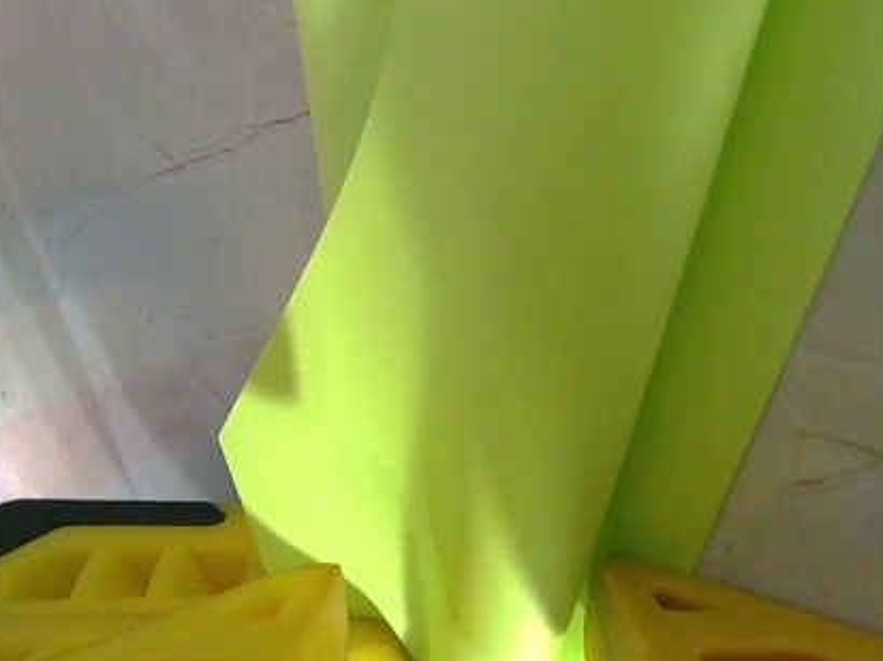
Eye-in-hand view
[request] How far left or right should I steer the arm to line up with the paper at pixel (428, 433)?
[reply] left 0.4 centimetres
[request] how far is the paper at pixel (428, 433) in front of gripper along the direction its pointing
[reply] 0.8 centimetres
